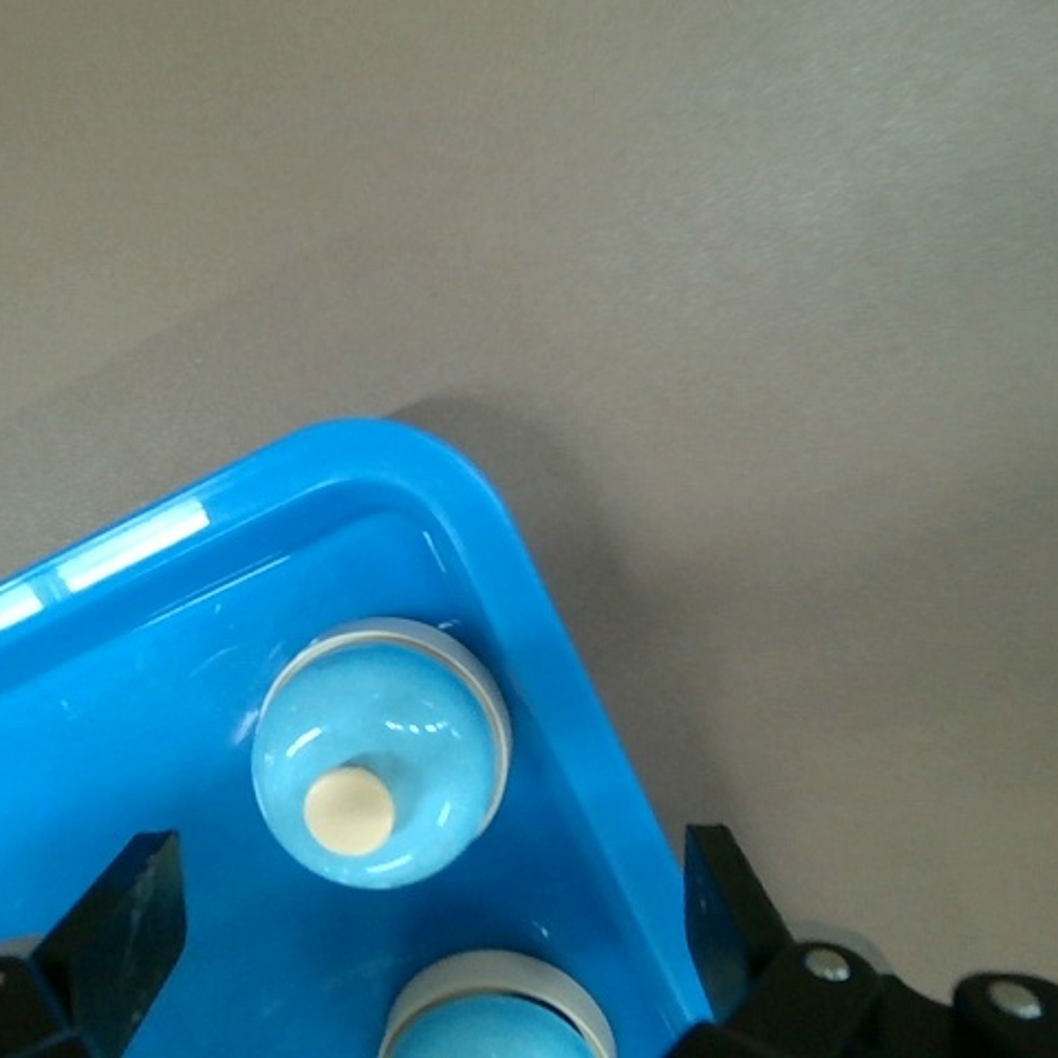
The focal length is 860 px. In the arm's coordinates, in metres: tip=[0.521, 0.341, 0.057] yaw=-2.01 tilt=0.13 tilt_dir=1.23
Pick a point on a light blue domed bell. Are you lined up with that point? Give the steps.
Light blue domed bell: at (380, 752)
Going straight down, the gripper lands at: (457, 781)
Offset right in the picture ≈ -0.016 m
Offset up in the picture ≈ 0.009 m
Picture right, in the arm's axes = (cos(yaw), sin(yaw)) = (cos(-2.01), sin(-2.01)) = (-0.425, -0.905)
Picture up, in the arm's axes = (-sin(yaw), cos(yaw)) = (0.905, -0.425)
Move = offset right · picture right + offset up · picture up = -0.016 · (-0.425, -0.905) + 0.009 · (0.905, -0.425) = (0.015, 0.011) m
Goal = tip + move = (0.521, 0.341) + (0.015, 0.011) = (0.536, 0.352) m
Length of the move = √(0.015² + 0.011²) = 0.019 m
Lined up (within 0.02 m)? 0.019 < 0.02, so yes
